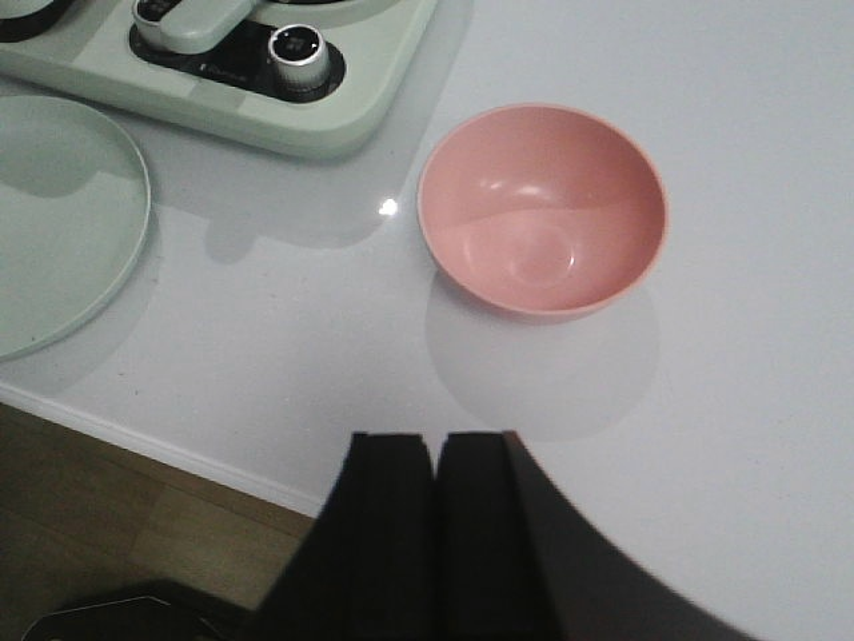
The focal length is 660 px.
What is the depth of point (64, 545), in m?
1.075
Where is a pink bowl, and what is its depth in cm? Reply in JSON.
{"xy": [543, 208], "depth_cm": 40.2}
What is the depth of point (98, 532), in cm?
108.2
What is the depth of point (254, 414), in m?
0.363
